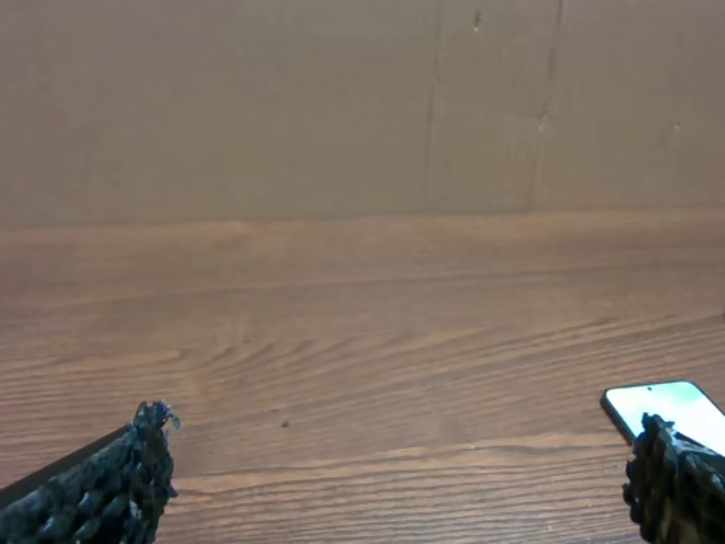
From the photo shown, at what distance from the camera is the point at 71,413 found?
0.344m

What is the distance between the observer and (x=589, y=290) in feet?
1.538

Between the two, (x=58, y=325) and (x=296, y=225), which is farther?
(x=296, y=225)

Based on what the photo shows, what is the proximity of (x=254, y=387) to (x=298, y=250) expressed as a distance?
8.71 inches

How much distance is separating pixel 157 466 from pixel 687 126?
29.16 inches

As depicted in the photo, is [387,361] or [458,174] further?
[458,174]

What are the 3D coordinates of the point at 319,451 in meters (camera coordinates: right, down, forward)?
(-0.026, 0.111, 0.309)

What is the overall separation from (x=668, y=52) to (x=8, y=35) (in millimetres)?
725

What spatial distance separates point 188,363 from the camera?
387 millimetres

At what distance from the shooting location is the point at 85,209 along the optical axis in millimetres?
600

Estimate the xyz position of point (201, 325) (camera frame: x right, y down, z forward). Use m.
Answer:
(-0.134, 0.045, 0.429)

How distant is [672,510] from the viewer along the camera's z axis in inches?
3.12

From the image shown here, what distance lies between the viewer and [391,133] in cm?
58.8

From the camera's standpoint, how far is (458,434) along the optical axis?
0.315 meters

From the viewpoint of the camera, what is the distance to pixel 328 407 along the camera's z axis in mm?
341

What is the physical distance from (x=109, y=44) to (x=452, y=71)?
36.3 centimetres

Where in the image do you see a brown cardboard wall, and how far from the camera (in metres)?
(408, 105), 0.575 metres

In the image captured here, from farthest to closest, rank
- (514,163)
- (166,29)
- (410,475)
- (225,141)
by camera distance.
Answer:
(514,163), (225,141), (166,29), (410,475)
